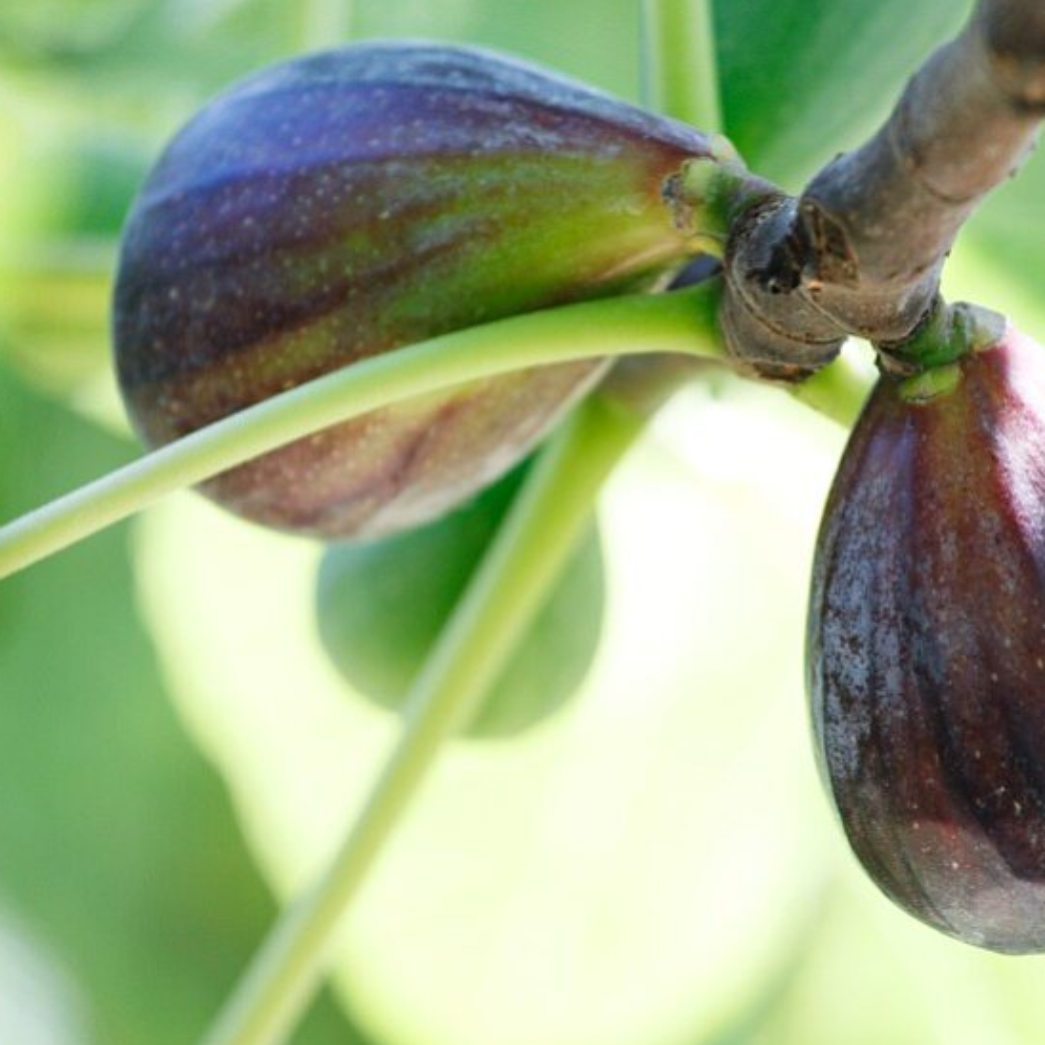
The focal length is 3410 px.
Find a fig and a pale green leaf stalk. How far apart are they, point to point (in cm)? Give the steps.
Fig: pixel (390, 262), depth ~ 28.1 cm
Pale green leaf stalk: pixel (228, 453), depth ~ 27.3 cm
Difference across the image ~ 2.0 cm
Depth difference = 28.1 - 27.3 = 0.8 cm
Straight-line distance = sqrt(difference across the image**2 + depth difference**2) = sqrt(2.0**2 + 0.8**2) = 2.2 cm
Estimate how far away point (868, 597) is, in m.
0.262
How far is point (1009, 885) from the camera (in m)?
0.261
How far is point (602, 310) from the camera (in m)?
0.277
